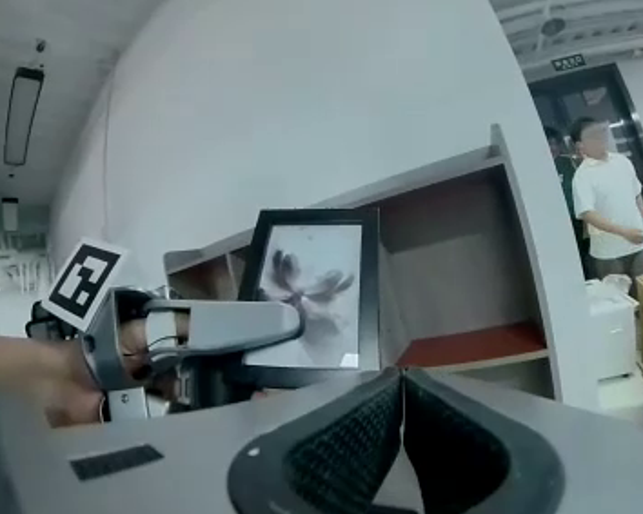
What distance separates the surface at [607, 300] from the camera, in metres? 0.611
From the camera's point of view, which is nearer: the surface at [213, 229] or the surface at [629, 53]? surface at [213, 229]
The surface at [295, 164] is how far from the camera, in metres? 0.652
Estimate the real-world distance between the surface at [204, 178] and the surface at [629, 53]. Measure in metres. 4.052
